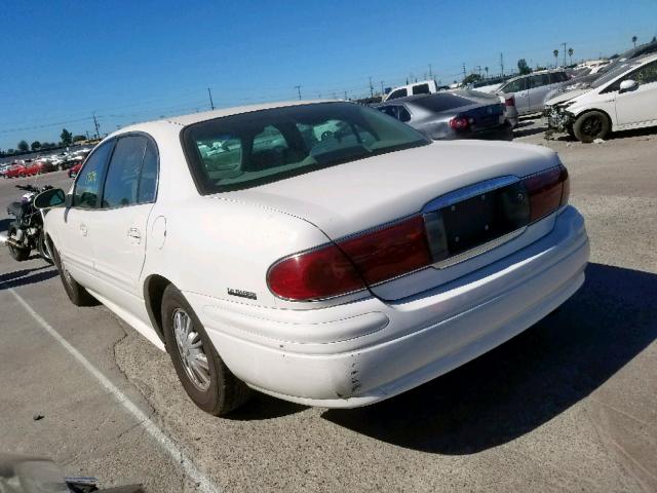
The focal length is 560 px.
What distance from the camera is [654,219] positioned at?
520 centimetres

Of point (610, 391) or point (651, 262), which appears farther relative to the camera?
point (651, 262)

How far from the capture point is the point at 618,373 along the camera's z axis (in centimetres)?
279

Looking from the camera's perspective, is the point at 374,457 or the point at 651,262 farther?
the point at 651,262

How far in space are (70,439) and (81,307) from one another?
2.72 metres

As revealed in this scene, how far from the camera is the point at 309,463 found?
2492 mm

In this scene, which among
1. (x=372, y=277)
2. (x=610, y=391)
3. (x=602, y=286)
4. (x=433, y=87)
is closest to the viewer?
(x=372, y=277)

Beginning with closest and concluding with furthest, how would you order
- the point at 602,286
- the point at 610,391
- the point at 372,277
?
the point at 372,277
the point at 610,391
the point at 602,286

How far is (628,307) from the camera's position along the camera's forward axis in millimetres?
3482

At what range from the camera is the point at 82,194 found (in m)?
4.33

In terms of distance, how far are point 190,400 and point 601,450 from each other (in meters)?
2.14

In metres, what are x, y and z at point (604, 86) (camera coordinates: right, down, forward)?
(5.35, -3.10, 10.84)

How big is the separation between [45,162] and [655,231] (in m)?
51.8

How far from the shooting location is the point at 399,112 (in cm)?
1157

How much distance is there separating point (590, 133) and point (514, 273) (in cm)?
1021

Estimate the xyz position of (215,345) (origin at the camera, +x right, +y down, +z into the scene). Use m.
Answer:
(-0.52, 0.46, 2.59)

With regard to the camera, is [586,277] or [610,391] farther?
[586,277]

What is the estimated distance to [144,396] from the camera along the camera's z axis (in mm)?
3367

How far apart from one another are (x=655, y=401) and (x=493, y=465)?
86 centimetres

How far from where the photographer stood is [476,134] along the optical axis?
1041 cm

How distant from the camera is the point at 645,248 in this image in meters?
4.51

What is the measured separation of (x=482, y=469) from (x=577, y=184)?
6050 mm

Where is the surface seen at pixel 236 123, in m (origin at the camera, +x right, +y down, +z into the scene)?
(-0.53, -0.71, 3.23)
